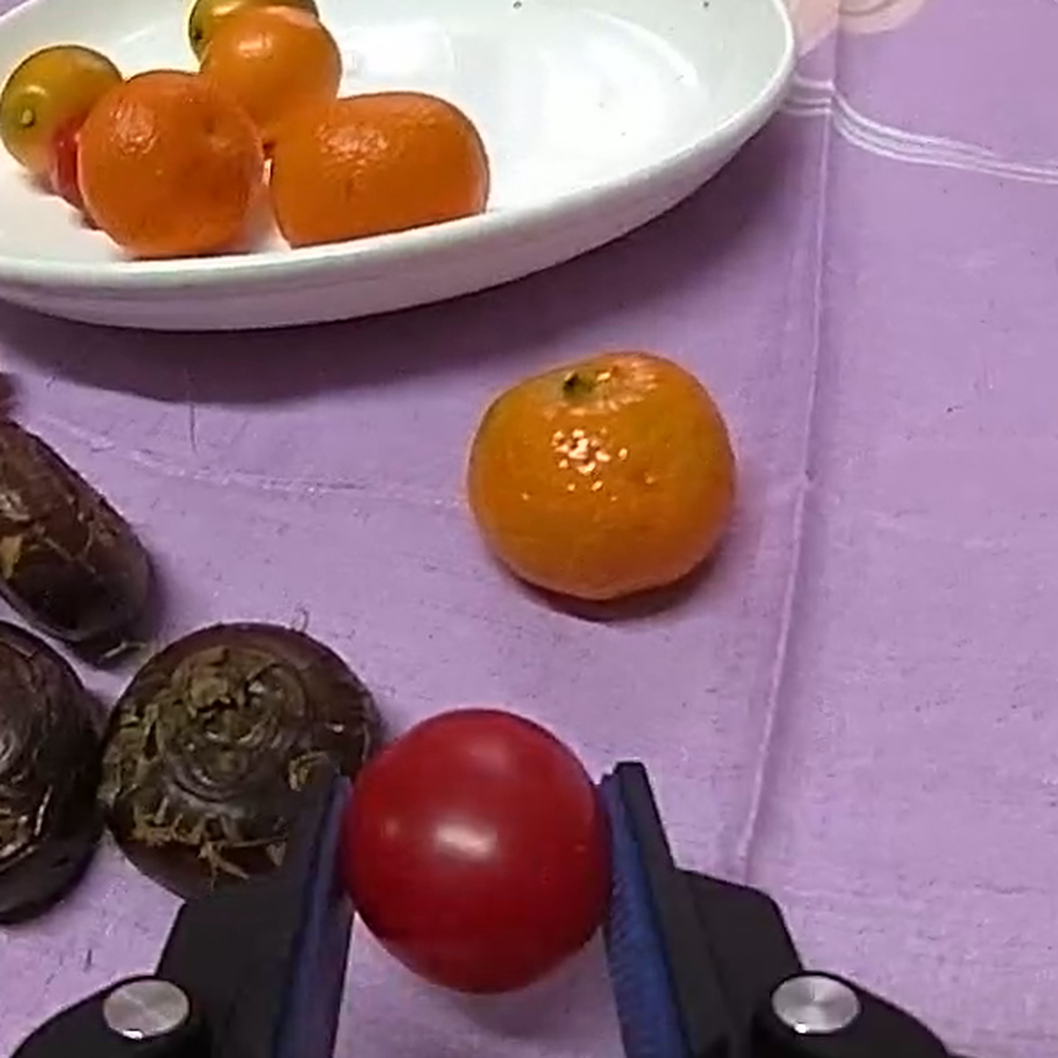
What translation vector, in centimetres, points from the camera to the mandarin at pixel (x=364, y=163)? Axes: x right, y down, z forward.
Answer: -2.3, -6.9, 20.5
